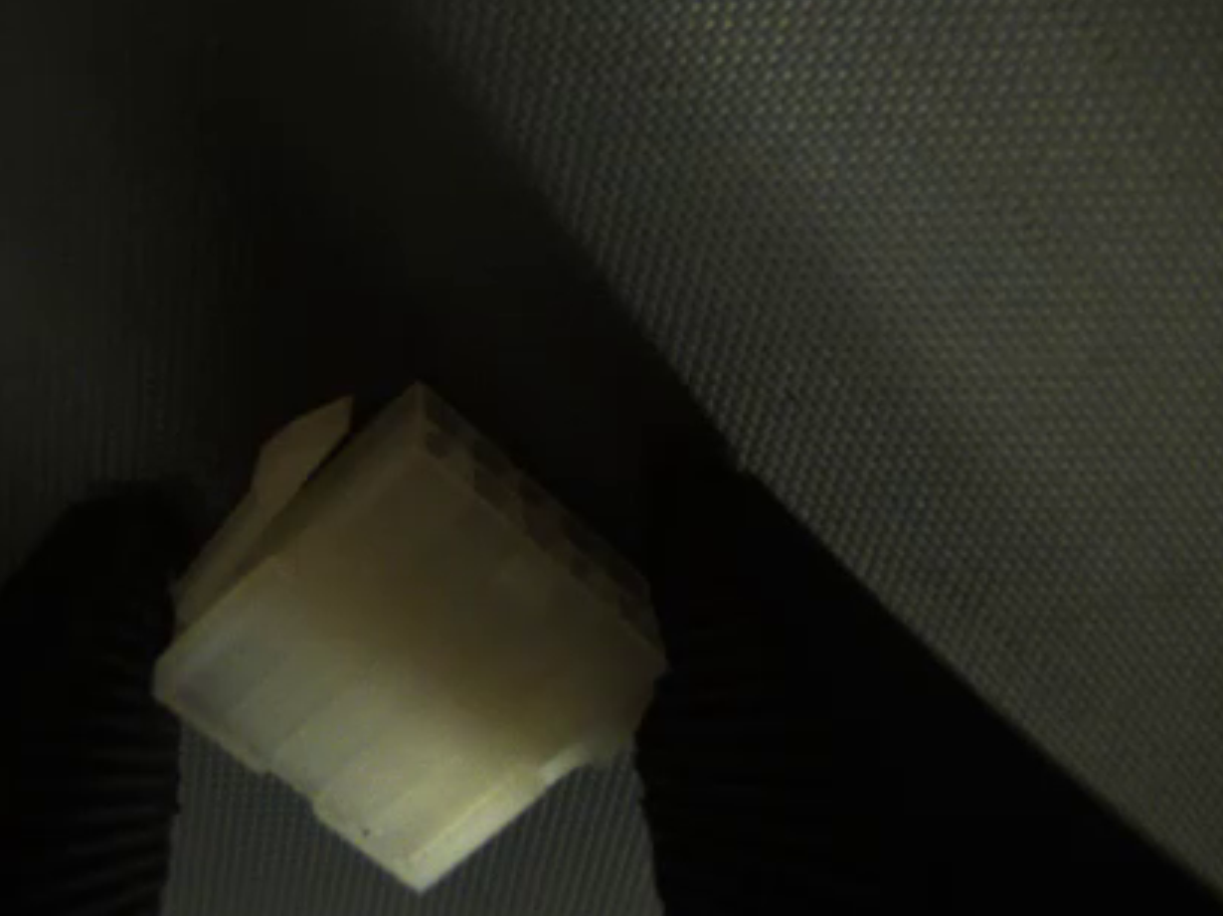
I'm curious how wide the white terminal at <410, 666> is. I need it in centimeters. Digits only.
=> 2.8
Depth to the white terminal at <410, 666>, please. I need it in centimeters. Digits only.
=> 11.7
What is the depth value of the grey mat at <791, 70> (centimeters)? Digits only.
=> 11.8
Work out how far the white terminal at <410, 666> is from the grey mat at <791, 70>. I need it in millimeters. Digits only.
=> 46
